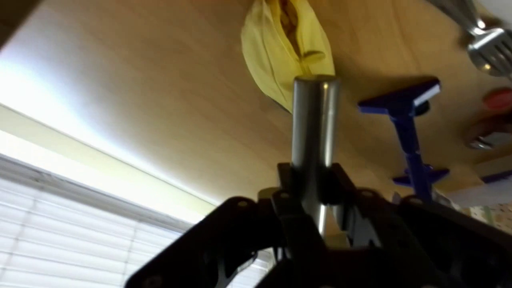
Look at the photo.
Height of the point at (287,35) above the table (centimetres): 6.0
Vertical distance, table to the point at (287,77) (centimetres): 5.0
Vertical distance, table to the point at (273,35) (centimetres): 6.4
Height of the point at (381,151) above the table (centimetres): 0.0
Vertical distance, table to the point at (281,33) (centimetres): 6.5
